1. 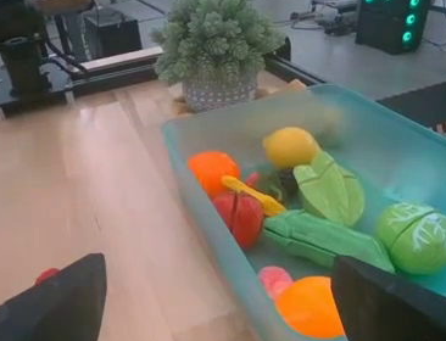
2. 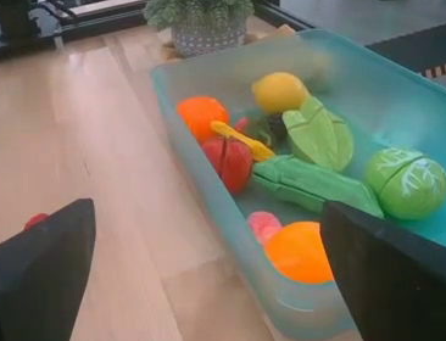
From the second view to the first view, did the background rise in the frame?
No
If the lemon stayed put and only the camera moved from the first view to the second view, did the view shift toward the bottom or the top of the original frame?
The bottom
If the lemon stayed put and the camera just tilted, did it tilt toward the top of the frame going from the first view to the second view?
No
